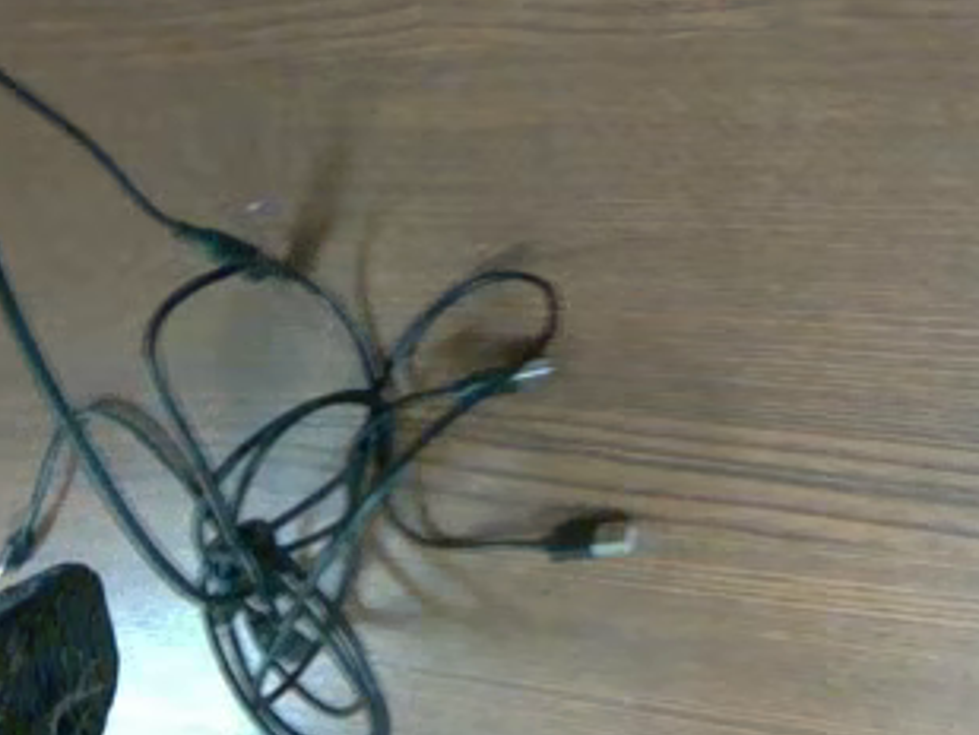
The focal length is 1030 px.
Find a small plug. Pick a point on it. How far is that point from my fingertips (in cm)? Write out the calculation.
Where the fingertips would meet: at (613, 628), depth ≈ 9.5 cm
Small plug: at (600, 536), depth ≈ 36.6 cm
Ahead = object depth - fingertip depth = 36.6 - 9.5 = 27.1 cm
Right of the fingertips ≈ -0.5 cm
Down from the fingertips ≈ 6.7 cm
Straight-line distance = √(ahead² + right² + down²) = √(27.1² + (-0.5)² + 6.7²) = 27.9 cm
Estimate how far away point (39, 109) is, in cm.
43.1
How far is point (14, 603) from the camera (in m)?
0.082
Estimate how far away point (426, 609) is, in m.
0.388
